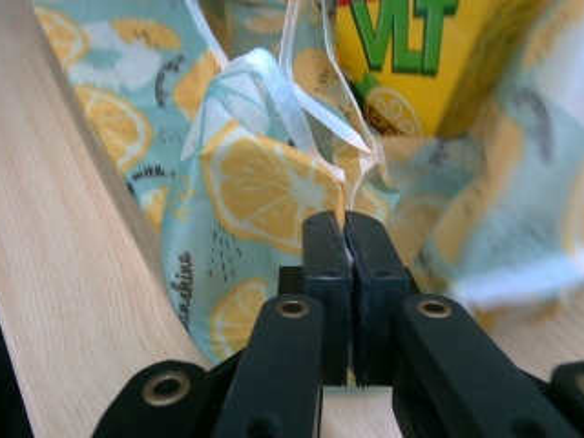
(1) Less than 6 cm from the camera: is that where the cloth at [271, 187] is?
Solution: No.
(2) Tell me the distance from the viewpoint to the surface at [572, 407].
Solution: In camera coordinates, the surface at [572, 407] has a depth of 5.1 cm.
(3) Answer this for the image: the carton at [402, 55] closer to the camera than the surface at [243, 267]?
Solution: No.
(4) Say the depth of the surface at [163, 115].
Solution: From where the picture was taken, the surface at [163, 115] is about 19.0 cm away.
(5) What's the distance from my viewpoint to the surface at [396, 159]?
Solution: The distance from the camera to the surface at [396, 159] is 17.1 cm.
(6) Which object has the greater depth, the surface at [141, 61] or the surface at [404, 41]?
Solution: As for the surface at [141, 61] and the surface at [404, 41], the farther away is the surface at [141, 61].
